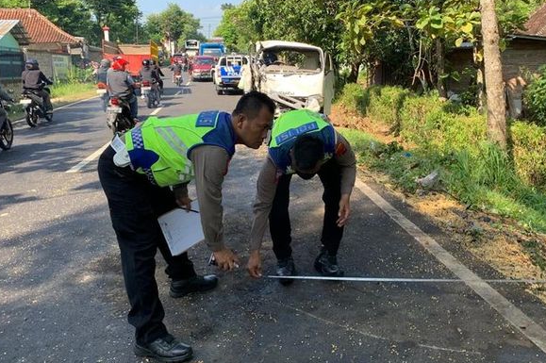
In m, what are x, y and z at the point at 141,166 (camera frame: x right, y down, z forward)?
(-0.68, -0.08, 2.71)

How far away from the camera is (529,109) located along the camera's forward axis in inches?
350

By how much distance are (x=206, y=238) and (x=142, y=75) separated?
14.9 m

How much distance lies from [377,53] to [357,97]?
153cm

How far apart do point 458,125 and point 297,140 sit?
555 cm

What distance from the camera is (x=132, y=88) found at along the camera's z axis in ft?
35.9

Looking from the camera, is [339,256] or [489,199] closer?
[339,256]

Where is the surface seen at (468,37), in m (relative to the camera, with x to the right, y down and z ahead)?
(2.88, -2.13, 7.48)

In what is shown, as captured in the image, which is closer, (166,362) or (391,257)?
(166,362)

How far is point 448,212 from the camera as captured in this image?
5.22m

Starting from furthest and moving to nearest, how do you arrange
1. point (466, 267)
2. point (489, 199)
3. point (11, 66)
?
point (11, 66) → point (489, 199) → point (466, 267)

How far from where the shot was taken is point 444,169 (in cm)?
677

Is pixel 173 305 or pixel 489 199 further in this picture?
pixel 489 199

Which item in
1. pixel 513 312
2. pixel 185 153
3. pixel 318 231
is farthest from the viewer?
pixel 318 231

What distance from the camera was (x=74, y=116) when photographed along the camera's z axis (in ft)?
47.5

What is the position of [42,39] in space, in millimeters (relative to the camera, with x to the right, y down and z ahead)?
(-15764, -9775, 35861)

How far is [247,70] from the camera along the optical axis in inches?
576

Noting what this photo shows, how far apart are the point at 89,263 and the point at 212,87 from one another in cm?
2647

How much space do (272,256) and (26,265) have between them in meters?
1.88

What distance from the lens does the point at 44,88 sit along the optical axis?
1251 centimetres

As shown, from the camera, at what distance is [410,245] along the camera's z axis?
432 centimetres

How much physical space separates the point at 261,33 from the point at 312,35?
33.8ft

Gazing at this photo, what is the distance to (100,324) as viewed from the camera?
3.16 meters
